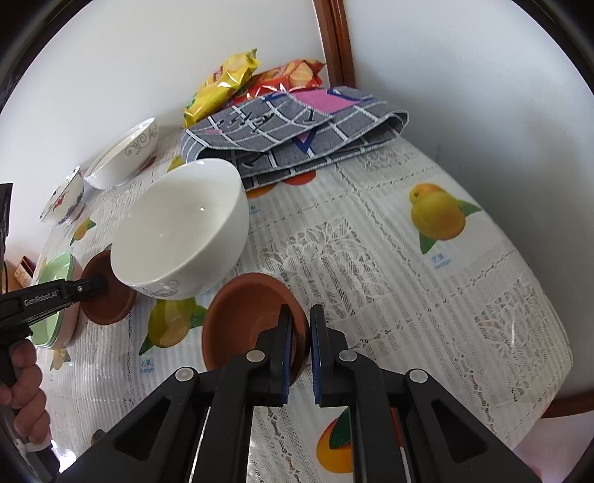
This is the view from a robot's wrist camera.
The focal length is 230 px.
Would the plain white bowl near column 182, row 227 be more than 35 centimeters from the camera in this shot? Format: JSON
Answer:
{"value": false}
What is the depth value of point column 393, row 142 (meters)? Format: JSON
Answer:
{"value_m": 0.235}
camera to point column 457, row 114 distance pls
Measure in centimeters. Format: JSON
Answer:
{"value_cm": 24.5}
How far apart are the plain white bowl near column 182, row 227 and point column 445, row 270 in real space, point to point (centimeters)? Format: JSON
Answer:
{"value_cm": 21.9}
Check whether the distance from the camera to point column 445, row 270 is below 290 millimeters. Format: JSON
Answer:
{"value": true}
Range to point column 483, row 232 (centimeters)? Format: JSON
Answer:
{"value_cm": 15.1}
